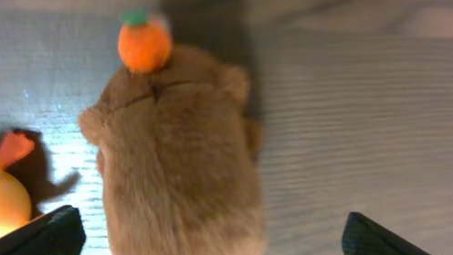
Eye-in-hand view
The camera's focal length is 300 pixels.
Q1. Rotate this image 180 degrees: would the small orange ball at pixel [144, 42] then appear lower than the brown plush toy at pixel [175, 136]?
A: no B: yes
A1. B

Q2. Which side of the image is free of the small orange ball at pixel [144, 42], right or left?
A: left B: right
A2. B

